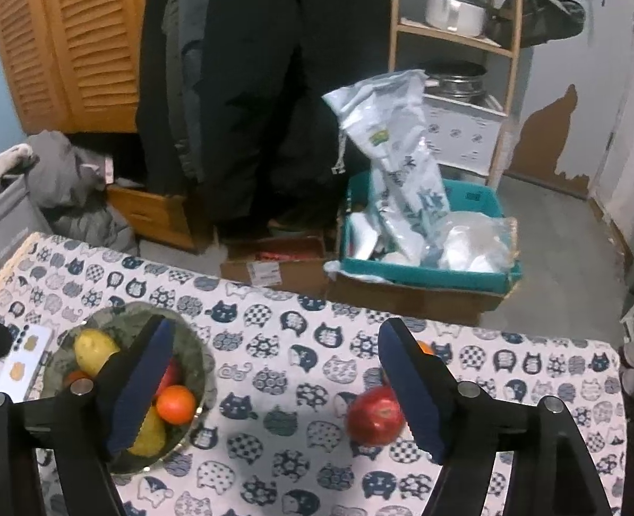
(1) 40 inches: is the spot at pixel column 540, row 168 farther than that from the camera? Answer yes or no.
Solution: yes
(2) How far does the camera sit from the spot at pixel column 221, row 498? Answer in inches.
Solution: 10.4 inches
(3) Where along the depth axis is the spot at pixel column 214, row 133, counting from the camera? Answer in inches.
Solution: 21.0 inches
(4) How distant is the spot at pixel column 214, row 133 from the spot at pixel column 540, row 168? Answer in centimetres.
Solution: 165.9 centimetres
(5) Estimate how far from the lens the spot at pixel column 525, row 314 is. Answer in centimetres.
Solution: 92.3 centimetres
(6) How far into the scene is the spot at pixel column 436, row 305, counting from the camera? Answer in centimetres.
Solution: 61.1 centimetres
